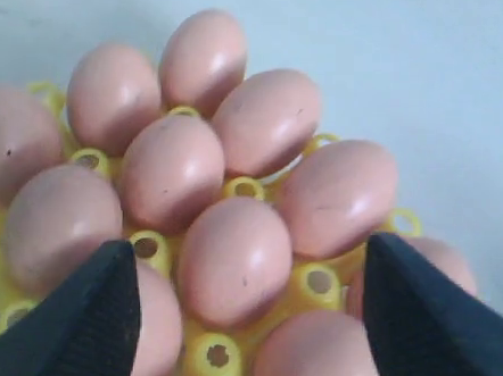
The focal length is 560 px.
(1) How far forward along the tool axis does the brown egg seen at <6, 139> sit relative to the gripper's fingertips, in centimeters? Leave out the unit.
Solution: 10.0
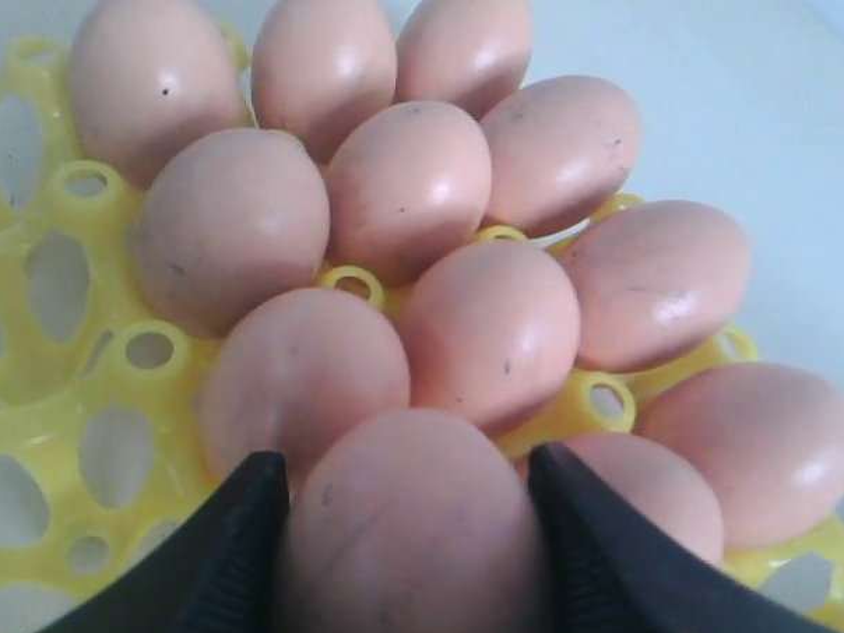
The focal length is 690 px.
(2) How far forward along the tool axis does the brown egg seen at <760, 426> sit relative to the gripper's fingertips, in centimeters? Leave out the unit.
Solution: 3.4
